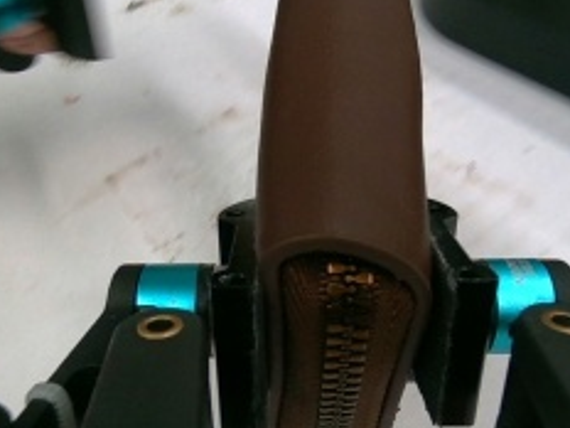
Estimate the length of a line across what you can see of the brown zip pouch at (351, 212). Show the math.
Actual size ≈ 2.8 cm
Edge pixels: (259, 212), (426, 212)
Apparent size = 426 - 259 = 167 px
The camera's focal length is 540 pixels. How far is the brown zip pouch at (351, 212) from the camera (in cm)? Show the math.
Depth = focal length * actual size / apparent size = 540 * 2.8 / 167 = 9.1 cm
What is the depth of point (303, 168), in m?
0.09
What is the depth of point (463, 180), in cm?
21.5
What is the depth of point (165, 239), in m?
0.23
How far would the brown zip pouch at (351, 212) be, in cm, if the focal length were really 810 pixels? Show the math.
Depth = focal length * actual size / apparent size = 810 * 2.8 / 167 = 13.6 cm
